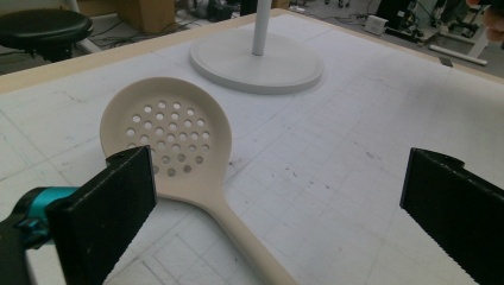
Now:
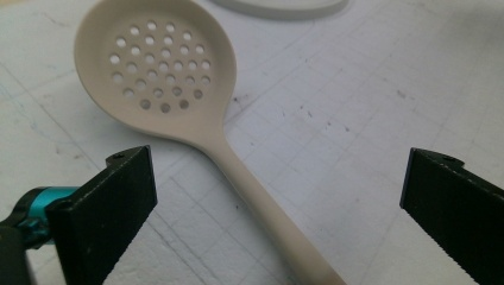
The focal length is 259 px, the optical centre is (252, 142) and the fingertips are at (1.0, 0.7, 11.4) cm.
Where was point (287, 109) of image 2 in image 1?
[275, 171]
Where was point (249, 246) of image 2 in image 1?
out of view
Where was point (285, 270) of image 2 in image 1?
out of view
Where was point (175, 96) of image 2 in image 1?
[180, 162]
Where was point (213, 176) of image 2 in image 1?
[214, 232]
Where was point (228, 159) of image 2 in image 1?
[227, 216]
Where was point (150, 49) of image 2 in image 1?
[160, 123]
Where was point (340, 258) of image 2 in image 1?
out of view
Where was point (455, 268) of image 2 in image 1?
out of view
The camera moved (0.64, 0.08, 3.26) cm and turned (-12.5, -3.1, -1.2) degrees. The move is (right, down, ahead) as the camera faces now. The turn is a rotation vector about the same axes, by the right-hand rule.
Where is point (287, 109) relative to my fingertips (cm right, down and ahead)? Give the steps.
In image 1: (275, 171)
Lens distortion: small
With the camera's turn undone = (275, 171) rotated by (12.5, 3.1, 1.2) degrees = (289, 115)
Parallax in y = 115 - 109 = 6 px, too small to triangulate
Estimated depth ≈ 20.5 cm
Right of the camera = (x - centre x) · depth / focal length = (287 - 252) · 20.5 / 259 = 2.8 cm
Down from the camera = (y - centre y) · depth / focal length = (109 - 142) · 20.5 / 259 = -2.6 cm
From the fingertips = (right, down, depth) - fingertips = (2.8, -2.6, 20.5) - (1.0, 0.7, 11.4) = (1.8, -3.3, 9.1) cm
Would closing now pinch that exact spot? no
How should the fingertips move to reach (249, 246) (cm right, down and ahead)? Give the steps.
In image 1: out of view, so can't triangulate
Estimated depth ≈ 14.1 cm
Right of the camera = (x - centre x) · depth / focal length = (249 - 252) · 14.1 / 259 = -0.2 cm
Down from the camera = (y - centre y) · depth / focal length = (246 - 142) · 14.1 / 259 = 5.7 cm
From the fingertips = (right, down, depth) - fingertips = (-0.2, 5.7, 14.1) - (1.0, 0.7, 11.4) = (-1.2, 5.0, 2.7) cm
Would closing now pinch that exact spot? no
